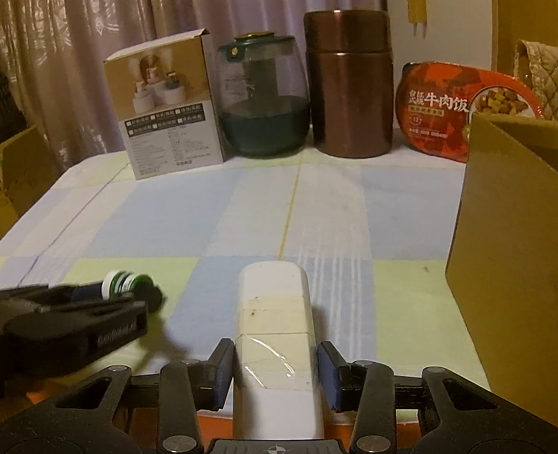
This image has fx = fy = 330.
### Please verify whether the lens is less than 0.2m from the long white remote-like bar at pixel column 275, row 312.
yes

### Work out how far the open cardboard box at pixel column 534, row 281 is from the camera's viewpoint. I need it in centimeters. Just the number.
11.6

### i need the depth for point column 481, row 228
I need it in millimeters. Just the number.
169

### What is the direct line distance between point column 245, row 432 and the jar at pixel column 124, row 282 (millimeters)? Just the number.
165

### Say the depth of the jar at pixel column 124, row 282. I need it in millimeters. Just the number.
228

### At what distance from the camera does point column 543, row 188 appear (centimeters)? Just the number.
10.6

